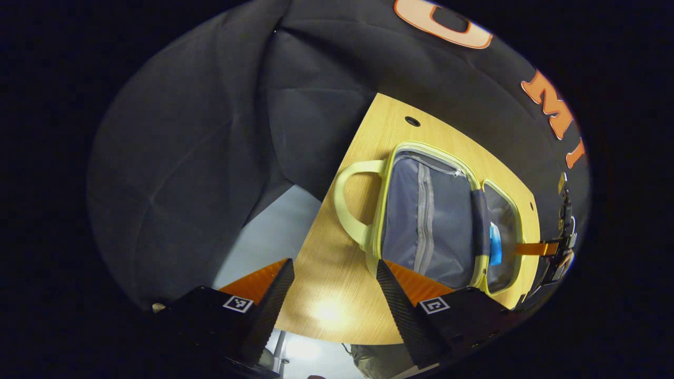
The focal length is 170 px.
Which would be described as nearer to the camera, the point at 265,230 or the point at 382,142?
the point at 382,142

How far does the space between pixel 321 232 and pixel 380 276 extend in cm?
12.9

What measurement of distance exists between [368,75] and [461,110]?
365 millimetres

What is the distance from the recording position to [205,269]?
0.63m

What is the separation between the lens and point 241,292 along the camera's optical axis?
0.07 m

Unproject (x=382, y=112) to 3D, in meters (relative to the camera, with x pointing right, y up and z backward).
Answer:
(0.146, 0.284, -0.461)

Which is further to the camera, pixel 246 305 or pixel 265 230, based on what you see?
pixel 265 230

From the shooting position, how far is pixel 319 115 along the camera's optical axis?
0.62 metres

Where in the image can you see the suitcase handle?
(350, 202)

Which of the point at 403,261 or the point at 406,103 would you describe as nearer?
the point at 403,261

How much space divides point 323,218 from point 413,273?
0.17 meters

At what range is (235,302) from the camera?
0.192 ft

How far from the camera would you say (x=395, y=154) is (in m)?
0.29

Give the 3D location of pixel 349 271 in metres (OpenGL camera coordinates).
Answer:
(0.019, -0.131, -0.218)

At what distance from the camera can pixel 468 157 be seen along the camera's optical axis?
1.451ft

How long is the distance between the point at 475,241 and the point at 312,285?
304 mm

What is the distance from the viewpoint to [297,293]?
0.19m

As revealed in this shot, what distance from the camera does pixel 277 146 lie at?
0.74 m
